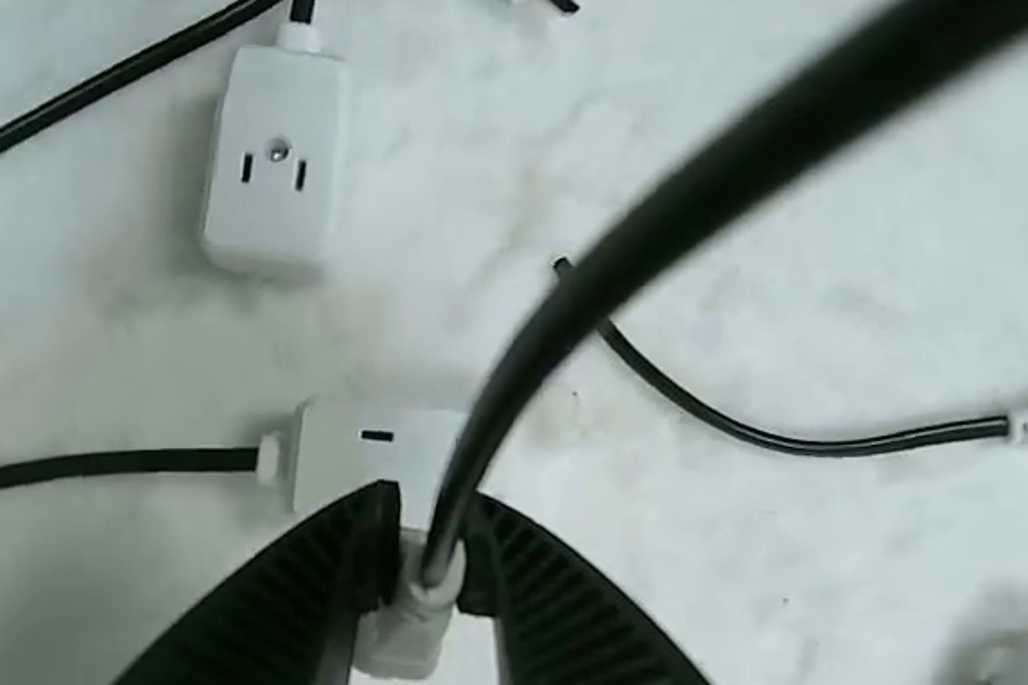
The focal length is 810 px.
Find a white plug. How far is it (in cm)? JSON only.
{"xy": [278, 147], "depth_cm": 18.4}
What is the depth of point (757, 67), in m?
0.218
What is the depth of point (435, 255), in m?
0.203
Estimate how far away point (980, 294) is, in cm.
21.1
